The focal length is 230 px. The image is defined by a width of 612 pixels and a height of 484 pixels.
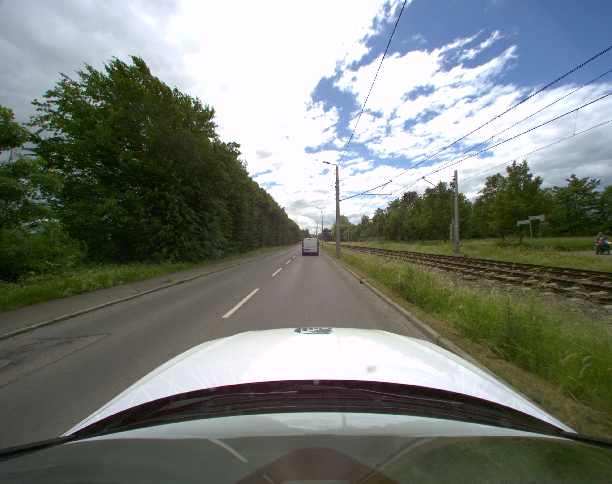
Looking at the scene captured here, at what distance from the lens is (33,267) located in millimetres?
7220

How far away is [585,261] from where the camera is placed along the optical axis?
13078 millimetres

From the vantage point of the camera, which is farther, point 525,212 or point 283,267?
point 525,212

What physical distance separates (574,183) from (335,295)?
209ft

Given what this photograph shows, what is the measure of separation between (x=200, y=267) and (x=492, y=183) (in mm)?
42657

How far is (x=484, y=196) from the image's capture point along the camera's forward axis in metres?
35.9

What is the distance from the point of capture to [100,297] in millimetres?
6951

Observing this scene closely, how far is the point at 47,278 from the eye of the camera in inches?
267

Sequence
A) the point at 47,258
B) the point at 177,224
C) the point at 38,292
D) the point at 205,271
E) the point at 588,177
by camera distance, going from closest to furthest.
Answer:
1. the point at 38,292
2. the point at 47,258
3. the point at 205,271
4. the point at 177,224
5. the point at 588,177

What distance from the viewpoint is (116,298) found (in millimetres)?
6903

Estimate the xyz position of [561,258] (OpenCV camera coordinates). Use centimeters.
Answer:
(1549, 110, 1413)

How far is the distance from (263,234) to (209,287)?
33196 millimetres

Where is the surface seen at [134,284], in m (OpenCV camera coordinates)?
(-6.90, 1.72, 9.01)

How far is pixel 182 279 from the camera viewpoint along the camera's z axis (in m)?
10.2

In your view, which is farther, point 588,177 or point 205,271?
point 588,177

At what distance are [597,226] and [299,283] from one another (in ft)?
195

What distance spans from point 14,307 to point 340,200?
19826 millimetres

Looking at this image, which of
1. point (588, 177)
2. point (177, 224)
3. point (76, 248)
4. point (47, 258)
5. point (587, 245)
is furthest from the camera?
point (588, 177)

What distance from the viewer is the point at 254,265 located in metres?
15.8

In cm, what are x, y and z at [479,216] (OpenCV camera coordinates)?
(2725, -381, 3680)

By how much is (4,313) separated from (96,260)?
307 inches

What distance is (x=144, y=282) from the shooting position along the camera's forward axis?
9598 millimetres

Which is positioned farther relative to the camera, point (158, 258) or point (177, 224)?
point (177, 224)
